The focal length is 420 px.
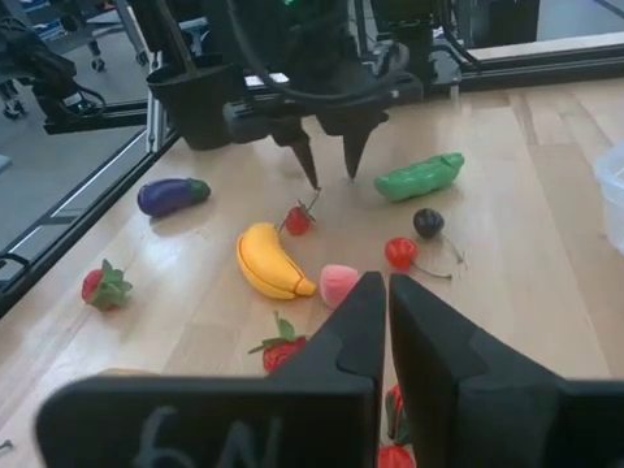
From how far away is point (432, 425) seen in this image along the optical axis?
6.7cm

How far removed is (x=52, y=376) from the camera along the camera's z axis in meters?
0.32

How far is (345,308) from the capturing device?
8.3cm

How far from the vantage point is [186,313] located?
0.34 meters

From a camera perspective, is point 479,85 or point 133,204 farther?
point 479,85

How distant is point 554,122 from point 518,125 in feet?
0.13

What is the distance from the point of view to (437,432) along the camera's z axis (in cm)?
6.4

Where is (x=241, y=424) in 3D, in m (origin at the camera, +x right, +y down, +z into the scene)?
(-0.006, 0.016, 0.037)

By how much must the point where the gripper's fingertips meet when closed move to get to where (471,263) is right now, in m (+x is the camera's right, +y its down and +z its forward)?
(0.103, 0.005, 0.208)

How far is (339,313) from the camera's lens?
0.08 m

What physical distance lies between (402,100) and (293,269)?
0.19 metres

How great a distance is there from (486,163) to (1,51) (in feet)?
2.40

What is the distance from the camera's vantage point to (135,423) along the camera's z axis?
3.8cm

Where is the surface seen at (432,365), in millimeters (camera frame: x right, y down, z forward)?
(19, 21, 66)

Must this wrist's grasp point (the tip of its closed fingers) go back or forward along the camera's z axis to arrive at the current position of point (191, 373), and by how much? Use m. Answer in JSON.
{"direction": "forward", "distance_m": 0.186}

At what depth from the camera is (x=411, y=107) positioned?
56.5cm

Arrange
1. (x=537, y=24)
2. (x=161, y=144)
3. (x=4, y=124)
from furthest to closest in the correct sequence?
(x=4, y=124) > (x=537, y=24) > (x=161, y=144)

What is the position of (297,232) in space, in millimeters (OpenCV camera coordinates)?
(-13, -2, 390)

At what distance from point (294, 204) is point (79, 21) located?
4.38 m

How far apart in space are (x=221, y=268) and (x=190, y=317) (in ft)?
0.18

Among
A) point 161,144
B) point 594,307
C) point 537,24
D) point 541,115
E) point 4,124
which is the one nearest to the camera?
point 594,307

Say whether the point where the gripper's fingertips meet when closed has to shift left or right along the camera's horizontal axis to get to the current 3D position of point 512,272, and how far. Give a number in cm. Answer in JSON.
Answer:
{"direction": "right", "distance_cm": 12.9}

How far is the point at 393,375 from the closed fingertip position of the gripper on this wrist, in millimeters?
166

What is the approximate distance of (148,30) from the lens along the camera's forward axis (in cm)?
60.6

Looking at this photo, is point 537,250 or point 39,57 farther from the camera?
point 39,57

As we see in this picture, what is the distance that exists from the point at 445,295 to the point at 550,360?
0.08m
